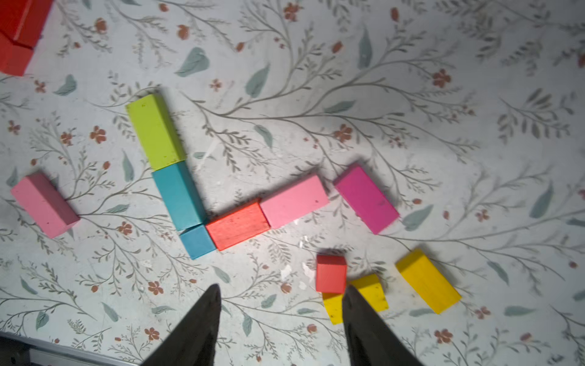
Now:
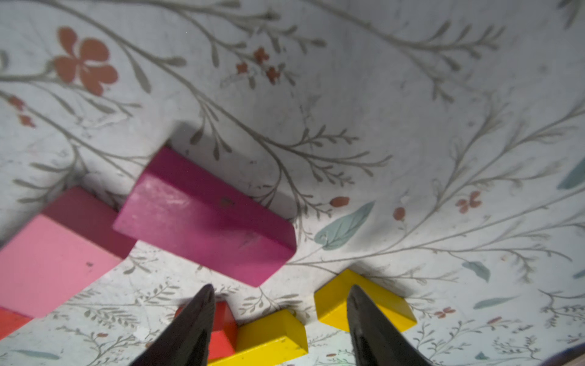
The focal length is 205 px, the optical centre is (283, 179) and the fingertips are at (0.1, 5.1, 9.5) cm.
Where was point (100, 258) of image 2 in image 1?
[321, 200]
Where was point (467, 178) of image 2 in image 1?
[478, 200]
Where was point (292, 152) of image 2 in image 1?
[400, 173]
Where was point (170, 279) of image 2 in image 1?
[323, 231]
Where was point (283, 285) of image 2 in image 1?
[378, 252]
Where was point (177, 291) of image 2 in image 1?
[322, 241]
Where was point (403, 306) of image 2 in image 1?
[453, 293]
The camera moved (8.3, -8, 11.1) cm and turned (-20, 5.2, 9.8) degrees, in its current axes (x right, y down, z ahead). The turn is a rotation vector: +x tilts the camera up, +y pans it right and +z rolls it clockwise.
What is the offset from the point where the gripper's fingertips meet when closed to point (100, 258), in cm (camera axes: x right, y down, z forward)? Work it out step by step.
Same point in image 1: (321, 200)
Lens distortion: small
With the camera's turn undone = (321, 200) rotated by (20, -5.2, -9.8) degrees = (300, 122)
Disparity in x = 300 - 100 = 200 px
Pixels from centre = 300 - 283 = 17 px
Depth = (focal length * move right - pixels from centre * move ahead) / disparity = (205 * 8.3 - 17 * 11.1) / 200 = (1701.5 - 188.7) / 200 = 1512.8 / 200 = 7.6 cm
Right of the camera ~ -6.8 cm
Down from the camera ~ 2.7 cm
From the fingertips = (right, down, depth) - fingertips = (-6.8, 2.7, 7.6) - (0.1, 5.1, 9.5) = (-6.9, -2.4, -1.9) cm
Between the fingers? no
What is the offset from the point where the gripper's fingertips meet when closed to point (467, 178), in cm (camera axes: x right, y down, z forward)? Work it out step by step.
Same point in image 1: (478, 200)
Lens distortion: small
With the camera's turn undone = (478, 200) rotated by (20, -5.2, -9.8) degrees = (449, 97)
Disparity in y = 97 - 178 = -81 px
Pixels from centre = 97 - 179 = -82 px
Depth = (focal length * move down - pixels from centre * move ahead) / disparity = (205 * (-8) - (-82) * 11.1) / (-81) = (-1640 - (-910.2)) / (-81) = -729.8 / (-81) = 9.0 cm
Right of the camera = (x - centre x) * depth / focal length = (467 - 283) * 9.0 / 205 = 8.1 cm
Down from the camera = (y - centre y) * depth / focal length = (178 - 179) * 9.0 / 205 = 0.0 cm
From the fingertips = (right, down, depth) - fingertips = (8.1, 0.0, 9.0) - (0.1, 5.1, 9.5) = (8.0, -5.1, -0.5) cm
Between the fingers? no
